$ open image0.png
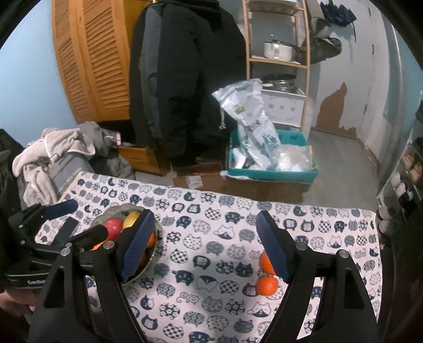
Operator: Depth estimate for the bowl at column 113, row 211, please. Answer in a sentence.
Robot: The bowl at column 113, row 211 has a depth from the camera of 42.0 cm.
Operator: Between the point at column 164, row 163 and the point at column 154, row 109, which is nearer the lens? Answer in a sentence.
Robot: Between the point at column 154, row 109 and the point at column 164, row 163, the one closer to the camera is the point at column 154, row 109.
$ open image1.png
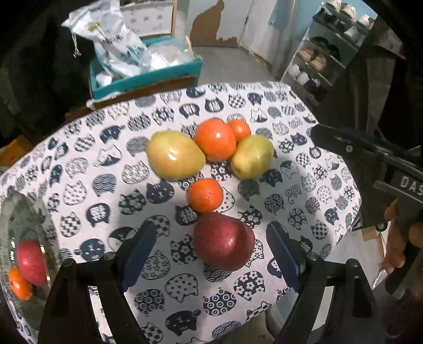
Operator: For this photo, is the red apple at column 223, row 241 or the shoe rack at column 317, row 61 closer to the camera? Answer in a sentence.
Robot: From the camera's viewpoint, the closer of the red apple at column 223, row 241 and the shoe rack at column 317, row 61 is the red apple.
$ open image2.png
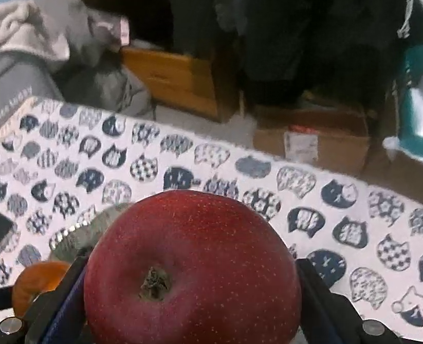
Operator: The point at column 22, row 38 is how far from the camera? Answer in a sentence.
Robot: The point at column 22, row 38 lies at roughly 47.5 cm from the camera.
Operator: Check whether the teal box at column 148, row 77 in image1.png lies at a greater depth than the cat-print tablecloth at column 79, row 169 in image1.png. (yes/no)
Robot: yes
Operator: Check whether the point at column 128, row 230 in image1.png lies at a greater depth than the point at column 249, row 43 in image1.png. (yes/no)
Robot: no
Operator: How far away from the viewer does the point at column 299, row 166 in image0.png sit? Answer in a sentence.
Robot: The camera is separated from the point at column 299, row 166 in image0.png by 56.2 cm.
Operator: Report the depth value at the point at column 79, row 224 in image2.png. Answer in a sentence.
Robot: The point at column 79, row 224 in image2.png appears at a camera distance of 37.0 cm.
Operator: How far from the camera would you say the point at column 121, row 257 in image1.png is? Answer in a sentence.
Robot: The camera sees the point at column 121, row 257 in image1.png at a depth of 7.0 cm.
